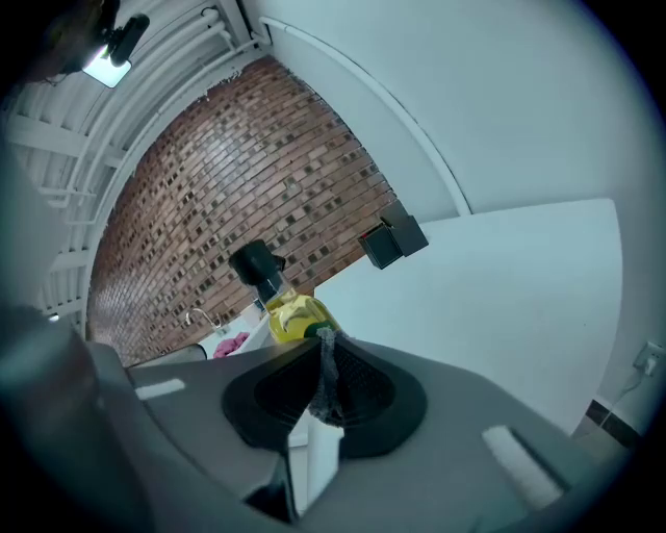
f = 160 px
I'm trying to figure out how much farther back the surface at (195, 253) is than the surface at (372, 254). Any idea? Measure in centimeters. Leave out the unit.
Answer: 32.7
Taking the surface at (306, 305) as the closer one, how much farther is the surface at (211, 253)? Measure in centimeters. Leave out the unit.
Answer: 68.5
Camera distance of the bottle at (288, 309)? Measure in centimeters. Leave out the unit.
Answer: 11.5
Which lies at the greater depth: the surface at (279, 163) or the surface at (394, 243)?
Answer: surface at (279, 163)
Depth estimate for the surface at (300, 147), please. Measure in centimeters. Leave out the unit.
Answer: 74.6
